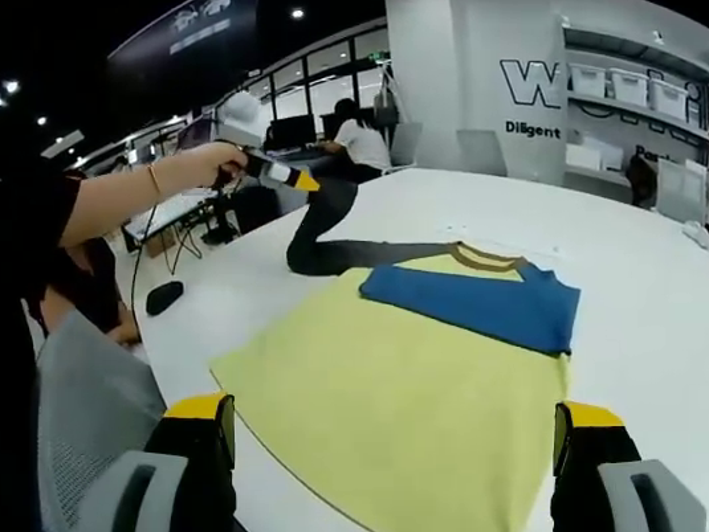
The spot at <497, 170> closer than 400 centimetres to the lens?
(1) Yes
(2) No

1

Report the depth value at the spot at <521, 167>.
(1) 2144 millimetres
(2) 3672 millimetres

1

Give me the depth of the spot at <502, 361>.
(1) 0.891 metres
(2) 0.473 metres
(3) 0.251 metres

3

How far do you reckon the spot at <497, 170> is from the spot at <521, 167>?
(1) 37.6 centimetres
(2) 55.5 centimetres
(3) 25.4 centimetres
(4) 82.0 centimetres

2

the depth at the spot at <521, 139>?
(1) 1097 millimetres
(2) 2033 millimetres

2

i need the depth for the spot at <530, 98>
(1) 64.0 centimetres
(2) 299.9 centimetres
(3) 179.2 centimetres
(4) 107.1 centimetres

3

